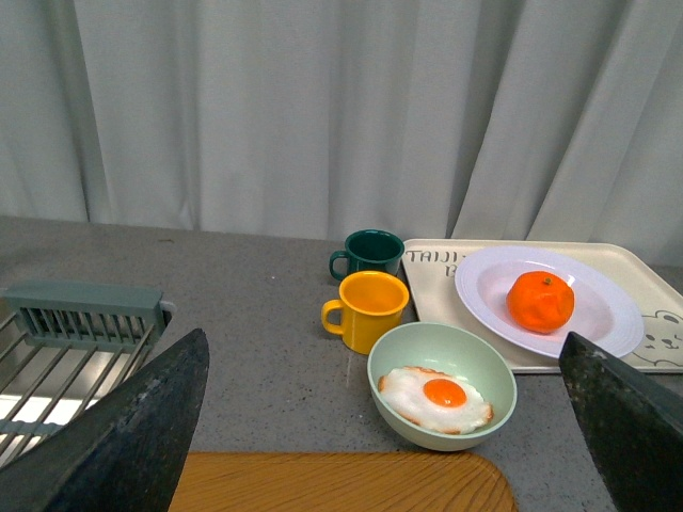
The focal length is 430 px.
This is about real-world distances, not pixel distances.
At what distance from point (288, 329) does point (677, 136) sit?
23.09 inches

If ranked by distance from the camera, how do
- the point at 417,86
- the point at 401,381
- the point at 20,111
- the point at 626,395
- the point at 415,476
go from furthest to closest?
the point at 20,111, the point at 417,86, the point at 401,381, the point at 415,476, the point at 626,395

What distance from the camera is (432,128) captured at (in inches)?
22.87

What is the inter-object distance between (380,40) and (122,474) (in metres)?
0.567

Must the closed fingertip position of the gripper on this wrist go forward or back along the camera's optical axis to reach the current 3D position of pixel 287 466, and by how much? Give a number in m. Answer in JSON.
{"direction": "forward", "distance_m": 0.251}

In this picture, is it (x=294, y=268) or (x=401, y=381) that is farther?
(x=294, y=268)

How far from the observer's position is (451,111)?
566mm

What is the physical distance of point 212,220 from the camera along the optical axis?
687mm

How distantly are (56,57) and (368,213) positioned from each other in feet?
1.603

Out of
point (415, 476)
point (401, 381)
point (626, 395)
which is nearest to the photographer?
point (626, 395)

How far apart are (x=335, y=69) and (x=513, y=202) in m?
0.328

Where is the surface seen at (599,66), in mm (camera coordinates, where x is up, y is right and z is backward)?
(254, 335, -547)

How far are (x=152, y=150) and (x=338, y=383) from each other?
43.9cm

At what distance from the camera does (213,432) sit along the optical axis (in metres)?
0.389

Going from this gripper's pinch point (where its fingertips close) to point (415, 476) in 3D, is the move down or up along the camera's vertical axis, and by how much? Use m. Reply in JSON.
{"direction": "down", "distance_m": 0.159}

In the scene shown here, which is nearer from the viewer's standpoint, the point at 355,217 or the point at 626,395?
the point at 626,395

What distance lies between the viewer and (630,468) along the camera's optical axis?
0.078m

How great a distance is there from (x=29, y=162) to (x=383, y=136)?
544mm

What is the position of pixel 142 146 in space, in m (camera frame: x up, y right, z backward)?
(0.169, -0.290, -0.619)

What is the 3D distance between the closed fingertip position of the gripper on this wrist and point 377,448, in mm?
321

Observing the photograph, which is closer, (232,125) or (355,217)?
(232,125)

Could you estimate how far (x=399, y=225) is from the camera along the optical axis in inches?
26.57

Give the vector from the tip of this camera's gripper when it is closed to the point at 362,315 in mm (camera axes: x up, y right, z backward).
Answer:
(-37, 12, -345)

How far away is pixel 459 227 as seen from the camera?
67.4cm

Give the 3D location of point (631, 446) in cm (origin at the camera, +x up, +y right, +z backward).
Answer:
(-3.4, 5.3, -7.7)

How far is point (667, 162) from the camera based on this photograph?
1.971ft

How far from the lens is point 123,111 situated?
588mm
